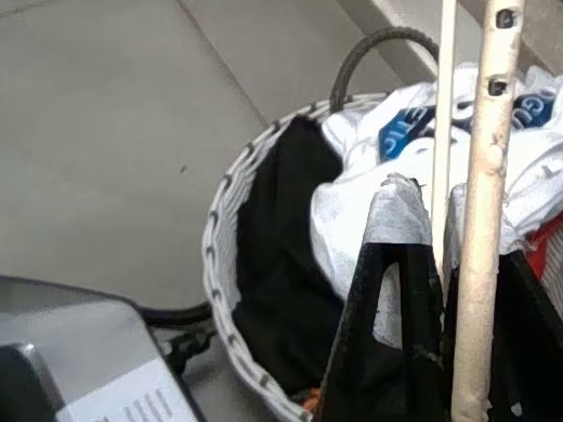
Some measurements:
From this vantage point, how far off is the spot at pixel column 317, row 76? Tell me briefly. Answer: Estimated at 1.159 metres.
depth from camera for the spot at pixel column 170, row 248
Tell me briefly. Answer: Roughly 0.996 metres.
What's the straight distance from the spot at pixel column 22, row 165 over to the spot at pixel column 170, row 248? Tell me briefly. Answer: About 0.250 metres, straight-line.
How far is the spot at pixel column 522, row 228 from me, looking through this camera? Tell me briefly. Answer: 0.548 metres.
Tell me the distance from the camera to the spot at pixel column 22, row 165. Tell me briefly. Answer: Close to 1.057 metres.
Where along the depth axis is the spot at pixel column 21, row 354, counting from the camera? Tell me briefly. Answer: Its depth is about 0.655 metres.
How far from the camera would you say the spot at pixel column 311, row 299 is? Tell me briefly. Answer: Maybe 0.636 metres.
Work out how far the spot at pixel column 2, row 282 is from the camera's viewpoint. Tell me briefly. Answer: 0.702 metres from the camera.
